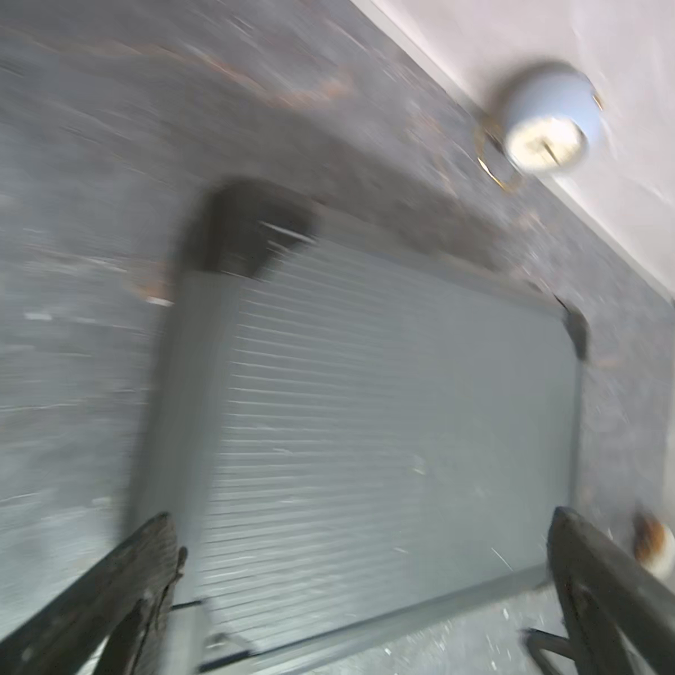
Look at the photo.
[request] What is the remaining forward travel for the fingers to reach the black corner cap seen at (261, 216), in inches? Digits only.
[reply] 4.9
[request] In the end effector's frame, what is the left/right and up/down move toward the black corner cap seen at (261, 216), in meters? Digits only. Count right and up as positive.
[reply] (-0.049, 0.050)
